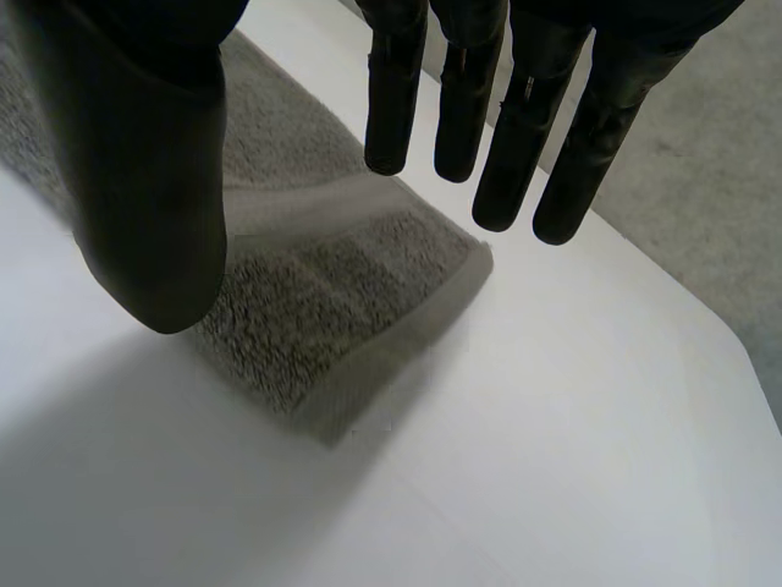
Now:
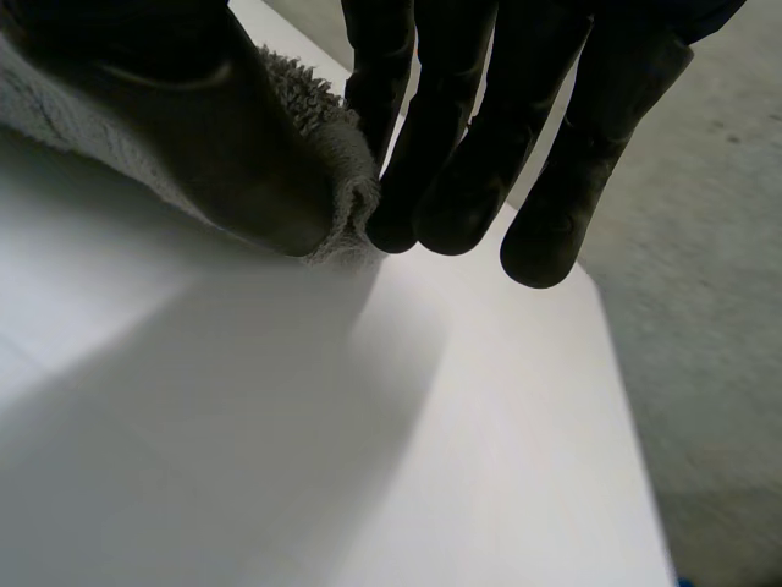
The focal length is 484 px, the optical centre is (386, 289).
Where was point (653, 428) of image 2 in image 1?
out of view
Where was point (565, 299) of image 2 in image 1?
[726, 372]
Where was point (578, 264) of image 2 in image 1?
[724, 322]
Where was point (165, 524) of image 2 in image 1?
out of view
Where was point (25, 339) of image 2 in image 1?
[447, 506]
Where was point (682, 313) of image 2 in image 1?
out of view
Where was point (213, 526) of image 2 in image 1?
out of view
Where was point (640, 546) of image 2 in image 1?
out of view
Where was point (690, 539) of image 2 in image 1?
out of view
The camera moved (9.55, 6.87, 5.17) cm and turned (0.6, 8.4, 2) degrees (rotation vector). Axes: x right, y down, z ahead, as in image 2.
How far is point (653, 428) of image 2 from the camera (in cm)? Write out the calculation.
Same point in image 1: out of view, so can't triangulate
Depth ≈ 68.7 cm
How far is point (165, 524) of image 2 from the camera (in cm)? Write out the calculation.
Same point in image 1: out of view, so can't triangulate
Depth ≈ 11.8 cm
